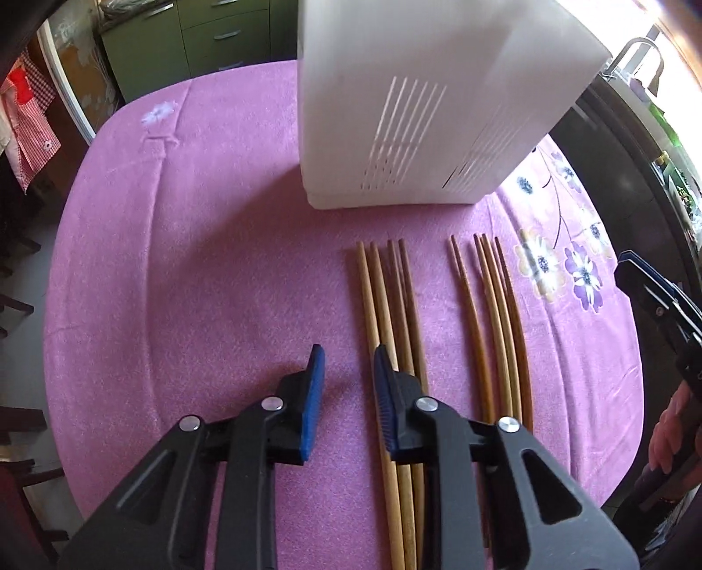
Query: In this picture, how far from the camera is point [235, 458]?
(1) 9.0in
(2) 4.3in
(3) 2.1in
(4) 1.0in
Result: 3
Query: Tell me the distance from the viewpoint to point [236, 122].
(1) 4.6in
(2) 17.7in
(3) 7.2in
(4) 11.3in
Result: 3
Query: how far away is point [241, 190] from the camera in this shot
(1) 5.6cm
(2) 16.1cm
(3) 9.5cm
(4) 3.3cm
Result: 2
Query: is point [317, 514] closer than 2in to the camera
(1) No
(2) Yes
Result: 1
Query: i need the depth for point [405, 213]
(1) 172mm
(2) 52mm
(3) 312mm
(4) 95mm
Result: 1
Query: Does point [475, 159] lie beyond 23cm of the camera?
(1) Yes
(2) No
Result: 2
